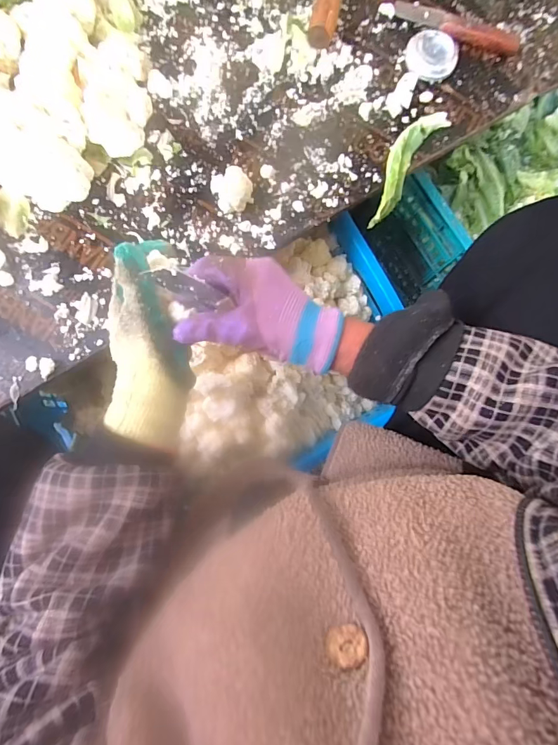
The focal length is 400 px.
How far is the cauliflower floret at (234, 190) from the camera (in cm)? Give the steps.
Edges: (231, 165), (231, 214)
Real size ≈ 5.5 cm
Size in the image = 214 - 165 = 49 px
Depth = focal length · real size / size in the image = 400 · 5.5 / 49 = 44.9 cm
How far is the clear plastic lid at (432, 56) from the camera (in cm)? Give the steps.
Edges: (404, 55), (458, 55)
Real size ≈ 6.8 cm
Size in the image = 458 - 404 = 54 px
Depth = focal length · real size / size in the image = 400 · 6.8 / 54 = 50.4 cm
